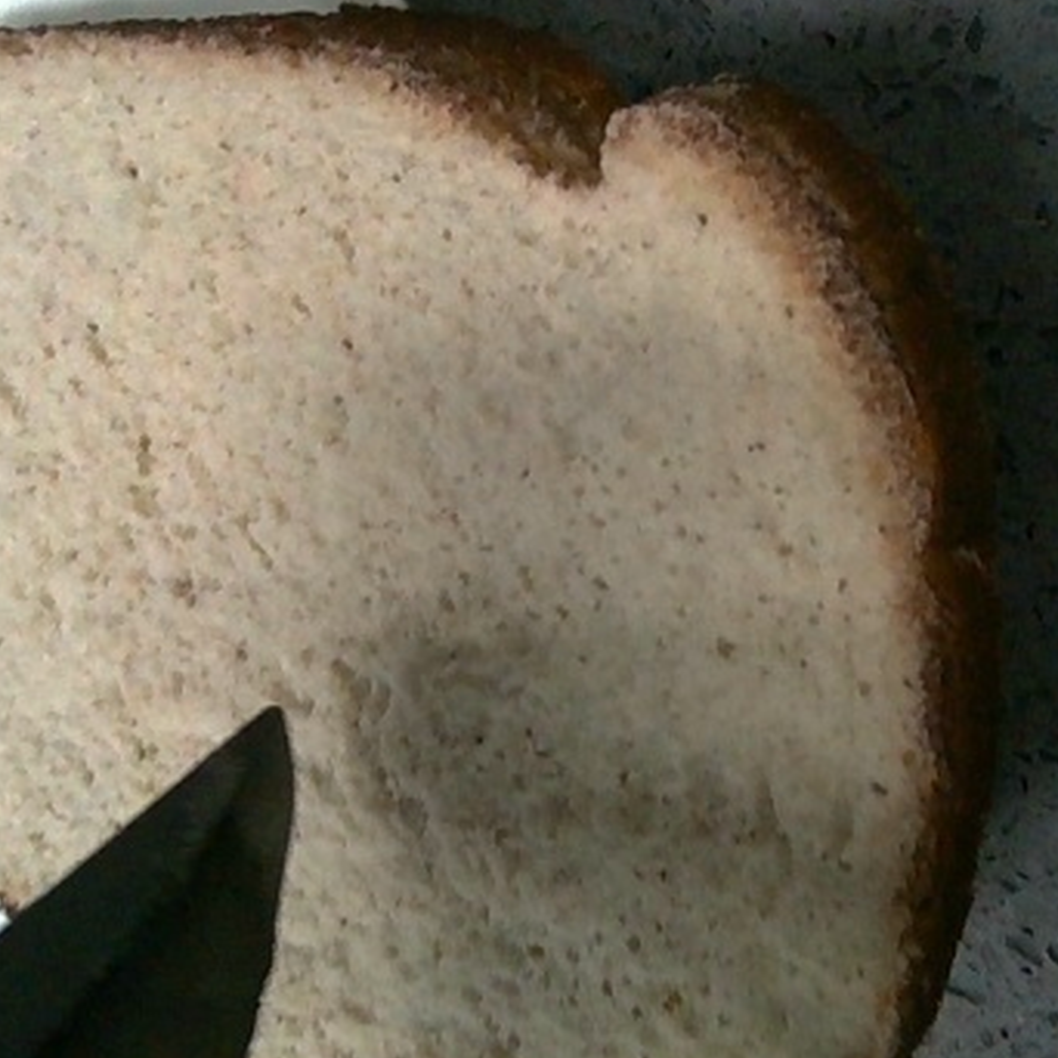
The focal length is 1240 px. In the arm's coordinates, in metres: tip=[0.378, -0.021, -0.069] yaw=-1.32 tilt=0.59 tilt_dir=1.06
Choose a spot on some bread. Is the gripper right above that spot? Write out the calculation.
Bread: at (397, 388)
Where the gripper would land: (704, 742)
Offset right in the image ≈ -0.027 m
Offset up in the image ≈ 0.029 m
Image right, in the arm's axes = (cos(yaw), sin(yaw)) = (cos(-1.32), sin(-1.32)) = (0.248, -0.969)
Image up, in the arm's axes = (-sin(yaw), cos(yaw)) = (0.969, 0.248)
Move = offset right × image right + offset up × image up = -0.027 × (0.248, -0.969) + 0.029 × (0.969, 0.248) = (0.021, 0.033) m
Target = tip + move = (0.378, -0.021) + (0.021, 0.033) = (0.399, 0.012) m
Distance to move = √(0.021² + 0.033²) = 0.039 m
Lined up (within 0.02 m)? 0.039 ≥ 0.02, so no
